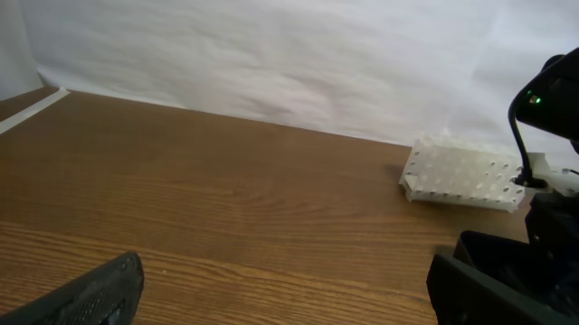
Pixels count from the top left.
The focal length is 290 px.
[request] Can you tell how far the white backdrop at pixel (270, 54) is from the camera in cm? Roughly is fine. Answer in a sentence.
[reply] The image puts the white backdrop at pixel (270, 54) at a depth of 57 centimetres.
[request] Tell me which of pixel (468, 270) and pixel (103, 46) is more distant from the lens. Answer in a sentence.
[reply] In terms of distance to the camera, between pixel (468, 270) and pixel (103, 46) the larger belongs to pixel (103, 46).
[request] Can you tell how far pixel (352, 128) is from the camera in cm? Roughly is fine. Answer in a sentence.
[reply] Measured from the camera, pixel (352, 128) is 63 centimetres away.
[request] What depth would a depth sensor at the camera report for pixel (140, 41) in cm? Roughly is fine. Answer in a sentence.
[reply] Along the camera's viewing axis, pixel (140, 41) is 58 centimetres out.
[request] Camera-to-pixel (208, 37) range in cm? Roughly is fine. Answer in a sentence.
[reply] The distance from the camera to pixel (208, 37) is 56 centimetres.
